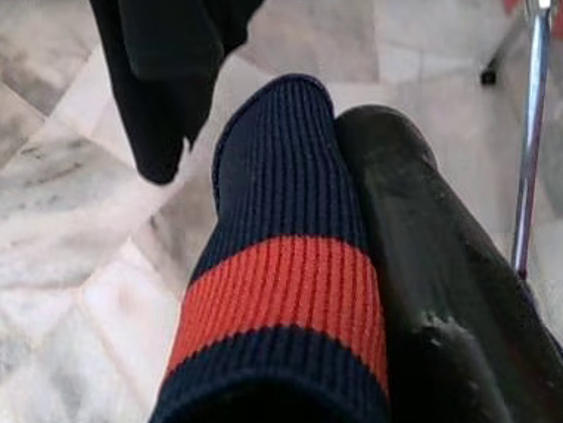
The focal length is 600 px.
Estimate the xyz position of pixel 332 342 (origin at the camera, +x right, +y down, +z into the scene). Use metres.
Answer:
(0.007, 0.017, 0.083)

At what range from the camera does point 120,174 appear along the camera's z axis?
104.6 cm

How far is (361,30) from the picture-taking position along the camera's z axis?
115.0cm

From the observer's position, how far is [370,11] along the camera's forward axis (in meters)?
1.174

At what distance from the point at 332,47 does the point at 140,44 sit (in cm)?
64.9

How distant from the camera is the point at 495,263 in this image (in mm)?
91

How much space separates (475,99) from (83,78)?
2.498 ft

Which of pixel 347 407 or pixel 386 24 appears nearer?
pixel 347 407

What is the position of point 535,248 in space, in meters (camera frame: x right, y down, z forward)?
(0.353, 0.049, 0.871)

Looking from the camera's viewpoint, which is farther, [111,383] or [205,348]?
[111,383]

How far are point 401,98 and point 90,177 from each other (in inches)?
22.34

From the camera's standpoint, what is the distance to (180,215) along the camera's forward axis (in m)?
0.982

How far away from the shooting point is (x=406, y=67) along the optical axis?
1079 mm

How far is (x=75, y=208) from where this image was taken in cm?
102.3

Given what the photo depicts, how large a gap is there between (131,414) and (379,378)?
81.6 centimetres

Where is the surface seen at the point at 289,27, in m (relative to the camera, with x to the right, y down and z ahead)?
(0.017, -0.372, 1.184)

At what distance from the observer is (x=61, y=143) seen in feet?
3.634

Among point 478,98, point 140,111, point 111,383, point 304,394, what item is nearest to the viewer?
point 304,394

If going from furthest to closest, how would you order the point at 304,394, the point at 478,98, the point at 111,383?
the point at 478,98 → the point at 111,383 → the point at 304,394

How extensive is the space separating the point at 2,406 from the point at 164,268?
0.302 m

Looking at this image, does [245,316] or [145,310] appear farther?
[145,310]

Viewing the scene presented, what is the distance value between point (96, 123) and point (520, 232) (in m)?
0.765

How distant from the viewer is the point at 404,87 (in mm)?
1054
